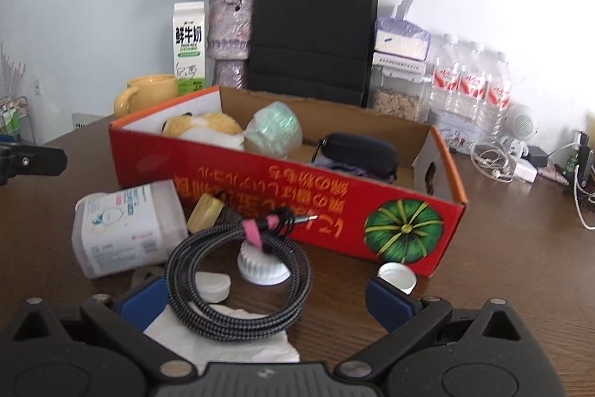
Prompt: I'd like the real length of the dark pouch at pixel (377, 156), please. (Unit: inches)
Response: 2.7

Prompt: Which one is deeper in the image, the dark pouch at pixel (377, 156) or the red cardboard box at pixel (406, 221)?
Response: dark pouch

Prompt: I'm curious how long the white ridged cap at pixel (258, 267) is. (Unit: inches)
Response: 1.4

